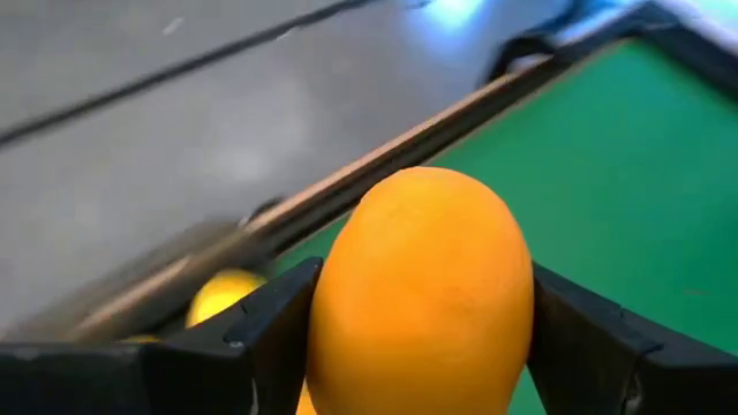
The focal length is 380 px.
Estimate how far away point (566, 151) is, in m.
0.377
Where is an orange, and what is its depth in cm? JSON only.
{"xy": [421, 315], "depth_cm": 7.5}
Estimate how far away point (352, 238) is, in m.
0.087
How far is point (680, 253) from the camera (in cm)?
32.9
